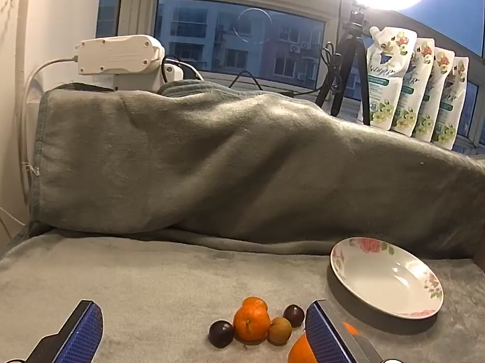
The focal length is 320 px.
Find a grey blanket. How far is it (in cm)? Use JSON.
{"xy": [211, 161], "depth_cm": 38.5}
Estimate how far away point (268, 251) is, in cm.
45.2
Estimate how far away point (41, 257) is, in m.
0.37
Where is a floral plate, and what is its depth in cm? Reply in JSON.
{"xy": [382, 273], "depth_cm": 40.8}
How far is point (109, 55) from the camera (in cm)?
35.9
